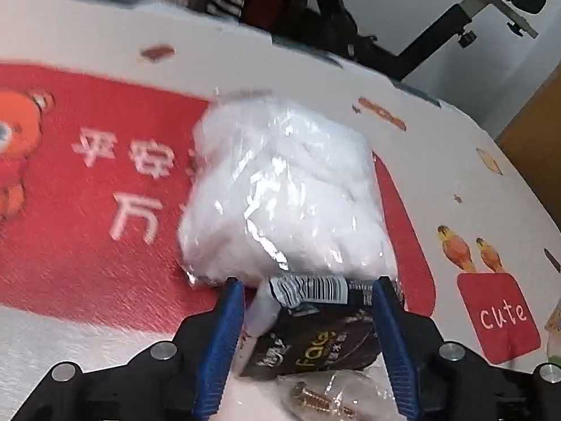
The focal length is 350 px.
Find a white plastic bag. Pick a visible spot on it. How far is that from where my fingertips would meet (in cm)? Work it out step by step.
Where the fingertips would meet: at (304, 286), depth ≈ 13.1 cm
White plastic bag: at (286, 192), depth ≈ 14.7 cm
Forward = object depth − fingertip depth = 14.7 − 13.1 = 1.6 cm
Right of the fingertips ≈ -0.8 cm
Down from the fingertips ≈ -3.6 cm
Distance = √(forward² + right² + down²) = √(1.6² + (-0.8)² + (-3.6)²) = 4.0 cm
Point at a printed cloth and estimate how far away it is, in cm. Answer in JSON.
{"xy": [24, 357], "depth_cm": 9.3}
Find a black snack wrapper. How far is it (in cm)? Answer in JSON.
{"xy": [317, 343], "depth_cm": 12.8}
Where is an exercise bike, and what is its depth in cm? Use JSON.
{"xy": [430, 40], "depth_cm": 81.9}
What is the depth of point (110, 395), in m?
0.055
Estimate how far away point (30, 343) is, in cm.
9.9
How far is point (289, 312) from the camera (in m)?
0.118
